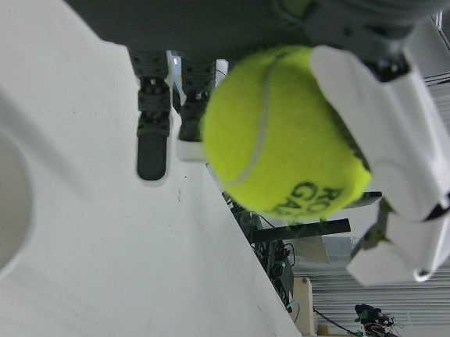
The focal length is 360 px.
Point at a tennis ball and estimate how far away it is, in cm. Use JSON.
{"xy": [279, 153], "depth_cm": 11.1}
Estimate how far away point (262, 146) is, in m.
0.112
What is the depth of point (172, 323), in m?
0.551
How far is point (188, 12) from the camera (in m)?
0.087
